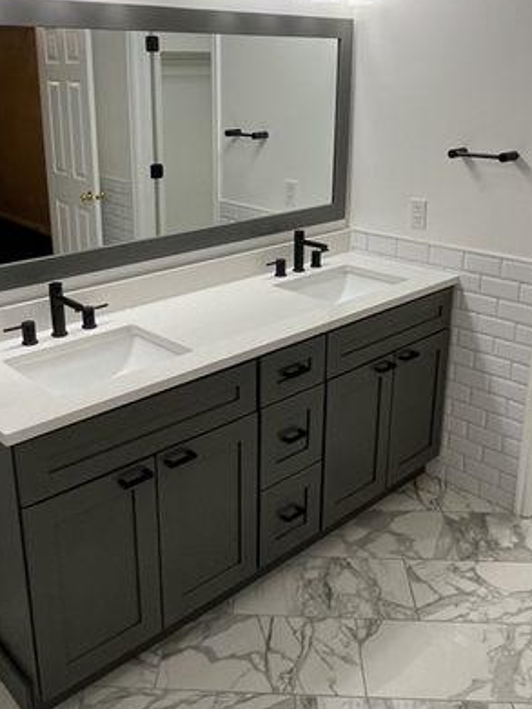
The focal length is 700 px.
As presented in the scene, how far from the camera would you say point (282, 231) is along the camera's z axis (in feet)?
8.77

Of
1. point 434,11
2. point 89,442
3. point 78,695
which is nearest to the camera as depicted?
point 89,442

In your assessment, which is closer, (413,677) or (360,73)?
(413,677)

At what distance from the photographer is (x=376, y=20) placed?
2.54 meters

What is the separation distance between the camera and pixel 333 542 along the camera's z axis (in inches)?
101

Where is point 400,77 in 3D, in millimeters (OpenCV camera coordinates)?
(491, -1038, 2527)

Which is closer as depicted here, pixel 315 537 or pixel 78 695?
pixel 78 695

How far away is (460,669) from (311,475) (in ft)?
2.24

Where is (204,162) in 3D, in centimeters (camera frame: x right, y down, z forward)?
(-22, -67, 235)

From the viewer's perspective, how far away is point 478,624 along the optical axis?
226cm

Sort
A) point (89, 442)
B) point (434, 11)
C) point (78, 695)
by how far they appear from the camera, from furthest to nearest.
point (434, 11) > point (78, 695) > point (89, 442)

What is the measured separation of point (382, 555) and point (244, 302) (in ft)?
3.29

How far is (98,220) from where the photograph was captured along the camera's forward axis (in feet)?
6.96

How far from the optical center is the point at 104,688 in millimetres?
1998

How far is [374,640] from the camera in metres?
2.18

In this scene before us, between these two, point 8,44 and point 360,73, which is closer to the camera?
point 8,44

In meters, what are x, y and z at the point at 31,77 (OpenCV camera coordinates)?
(-0.66, -0.79, 1.87)

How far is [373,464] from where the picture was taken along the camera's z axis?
2568 mm

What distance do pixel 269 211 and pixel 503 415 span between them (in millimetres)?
1149

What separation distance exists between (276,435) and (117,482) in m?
0.56

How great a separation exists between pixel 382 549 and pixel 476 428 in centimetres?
60

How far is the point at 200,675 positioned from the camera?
2.04 meters

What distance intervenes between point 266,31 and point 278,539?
5.61ft
